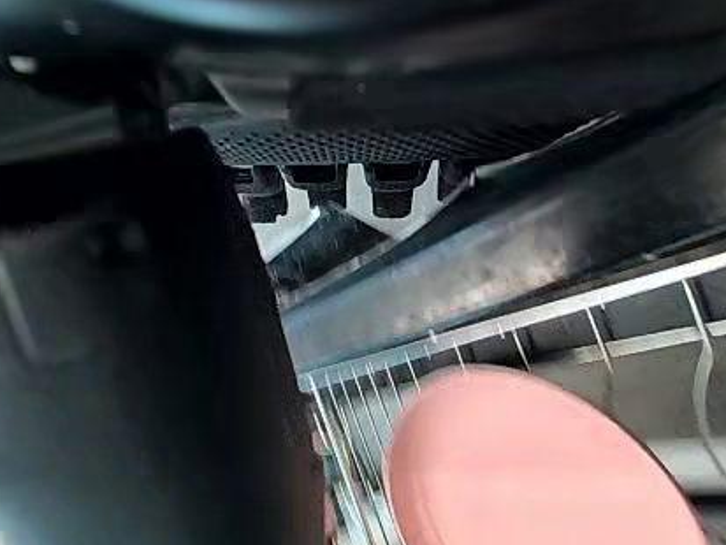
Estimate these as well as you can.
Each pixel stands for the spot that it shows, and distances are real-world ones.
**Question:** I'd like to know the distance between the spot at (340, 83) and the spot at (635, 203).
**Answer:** 13.6 cm

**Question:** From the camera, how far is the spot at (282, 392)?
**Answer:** 6.6 cm

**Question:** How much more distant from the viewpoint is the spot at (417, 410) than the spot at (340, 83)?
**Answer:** 29.3 cm

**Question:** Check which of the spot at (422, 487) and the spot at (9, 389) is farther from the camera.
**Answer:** The spot at (422, 487)

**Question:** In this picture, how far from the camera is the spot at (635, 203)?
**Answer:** 16.4 cm

